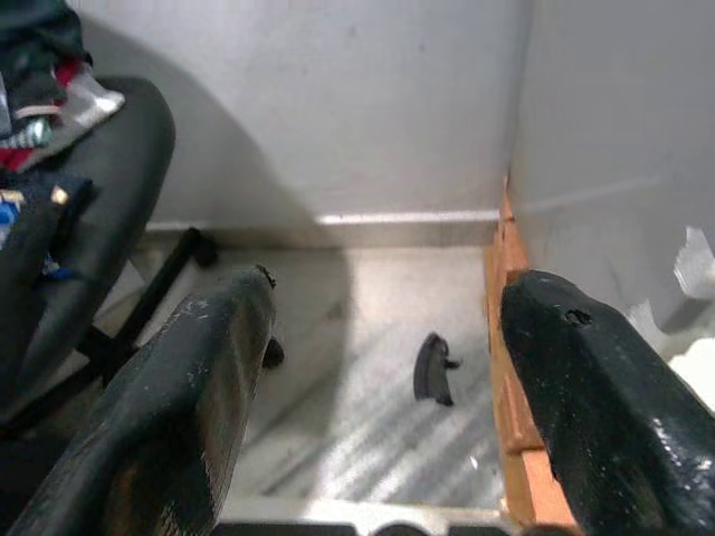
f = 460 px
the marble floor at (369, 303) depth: 35.6 inches
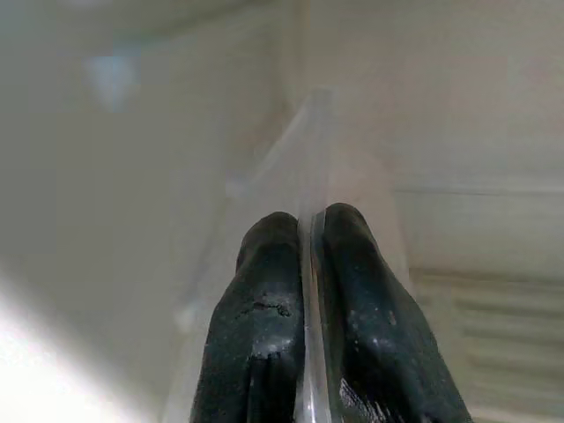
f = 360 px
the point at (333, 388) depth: 2.6 inches
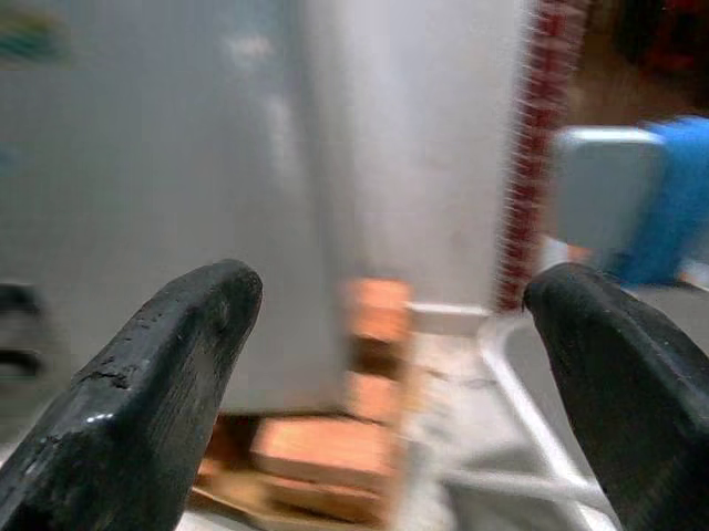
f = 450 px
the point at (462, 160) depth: 34.3 inches
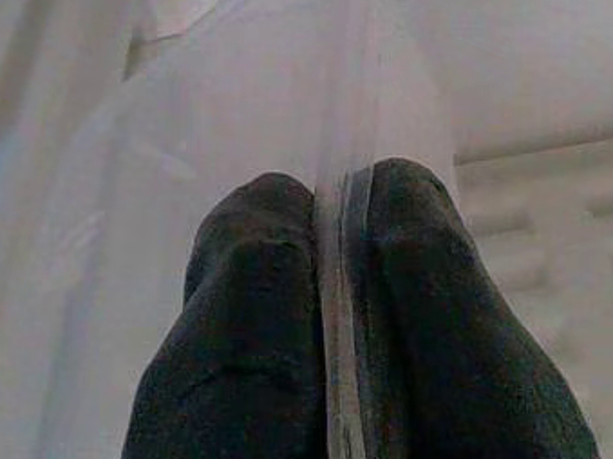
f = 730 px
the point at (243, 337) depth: 2.5 inches
